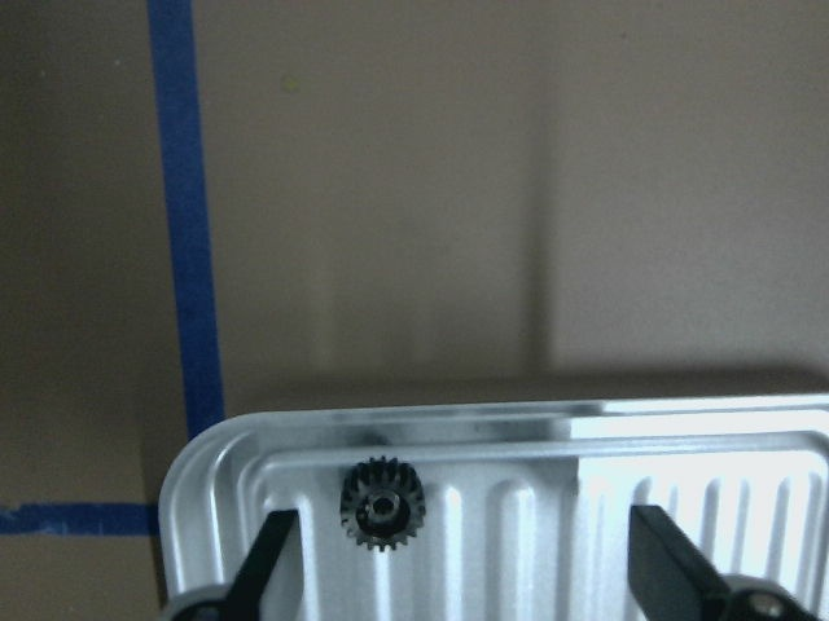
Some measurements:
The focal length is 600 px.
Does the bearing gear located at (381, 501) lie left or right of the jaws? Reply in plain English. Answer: The bearing gear located at (381, 501)? left.
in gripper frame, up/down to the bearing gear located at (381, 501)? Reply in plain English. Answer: You need 0.4 in up.
